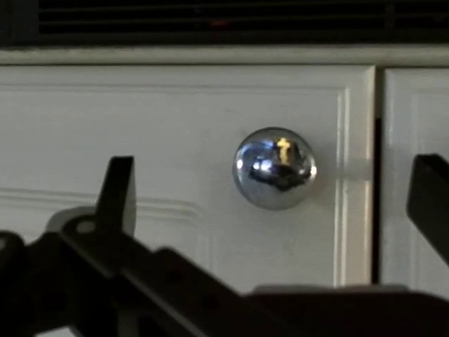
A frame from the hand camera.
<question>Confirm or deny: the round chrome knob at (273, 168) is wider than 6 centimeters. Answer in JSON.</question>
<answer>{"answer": false}</answer>
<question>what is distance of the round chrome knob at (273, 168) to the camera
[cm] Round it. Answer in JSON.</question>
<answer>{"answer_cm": 20}</answer>
